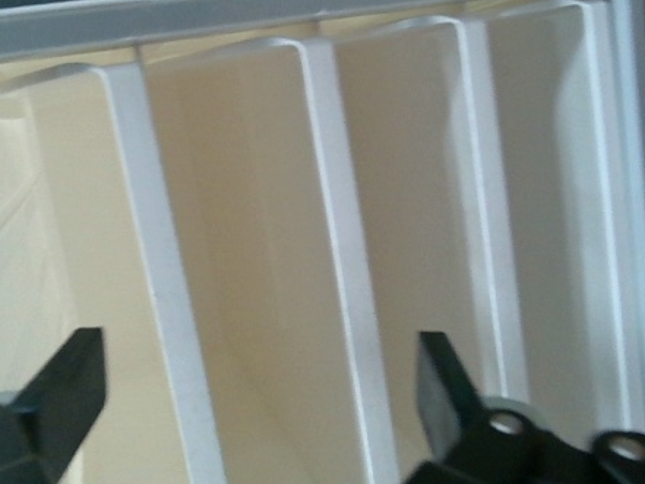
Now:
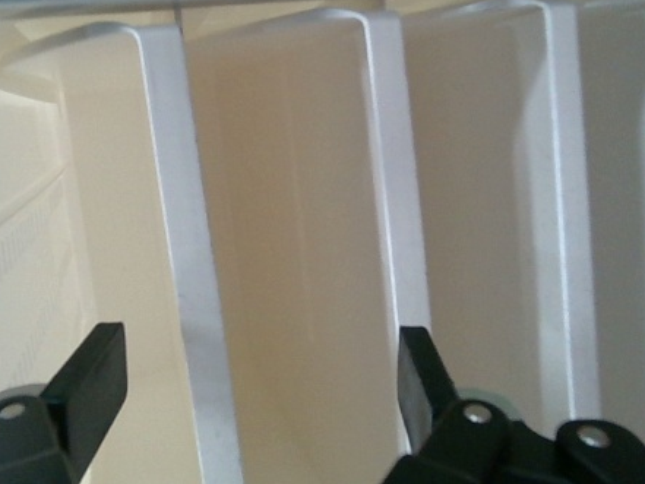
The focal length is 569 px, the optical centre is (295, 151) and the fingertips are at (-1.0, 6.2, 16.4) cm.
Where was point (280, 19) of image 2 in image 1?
[228, 47]
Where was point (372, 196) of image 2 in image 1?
[319, 197]
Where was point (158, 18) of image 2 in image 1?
[120, 55]
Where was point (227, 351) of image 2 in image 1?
[200, 343]
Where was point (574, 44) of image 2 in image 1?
[485, 54]
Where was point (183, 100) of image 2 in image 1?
[147, 126]
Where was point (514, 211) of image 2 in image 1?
[446, 199]
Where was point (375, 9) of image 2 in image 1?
[310, 35]
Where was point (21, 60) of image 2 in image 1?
out of view
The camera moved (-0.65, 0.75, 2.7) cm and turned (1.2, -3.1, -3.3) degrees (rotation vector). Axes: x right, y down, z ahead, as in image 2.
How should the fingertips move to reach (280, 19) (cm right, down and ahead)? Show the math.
In image 1: (228, 47)
Lens distortion: small
Corrected for the turn = (228, 47) rotated by (-1.2, 3.1, 3.3) degrees = (265, 57)
Shift in y = 57 − 19 = 38 px
Pixels from centre = 57 − 151 = -94 px
Depth = (focal length × move down − pixels from centre × move ahead) ÷ shift = (569 × 0.75 − (-94) × 2.7) ÷ 38 = (426.75 − (-253.8)) ÷ 38 = 680.55 ÷ 38 = 17.9 cm
Right of the camera = (x − centre x) × depth ÷ focal length = (280 − 295) × 17.9 ÷ 569 = -0.5 cm
Down from the camera = (y − centre y) × depth ÷ focal length = (19 − 151) × 17.9 ÷ 569 = -4.2 cm
Offset = (right, down, depth) − fingertips = (-0.5, -4.2, 17.9) − (-1.0, 6.2, 16.4) = (0.5, -10.4, 1.5) cm
Between the fingers? no
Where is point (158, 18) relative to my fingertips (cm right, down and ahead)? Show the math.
In image 1: (120, 55)
Lens distortion: small
Corrected for the turn = (120, 55) rotated by (-1.2, 3.1, 3.3) degrees = (159, 60)
Shift in y = 60 − 18 = 42 px
Pixels from centre = 60 − 151 = -91 px
Depth = (focal length × move down − pixels from centre × move ahead) ÷ shift = (569 × 0.75 − (-91) × 2.7) ÷ 42 = (426.75 − (-245.7)) ÷ 42 = 672.45 ÷ 42 = 16.0 cm
Right of the camera = (x − centre x) × depth ÷ focal length = (158 − 295) × 16.0 ÷ 569 = -3.9 cm
Down from the camera = (y − centre y) × depth ÷ focal length = (18 − 151) × 16.0 ÷ 569 = -3.7 cm
Offset = (right, down, depth) − fingertips = (-3.9, -3.7, 16.0) − (-1.0, 6.2, 16.4) = (-2.9, -9.9, -0.4) cm
Between the fingers? no
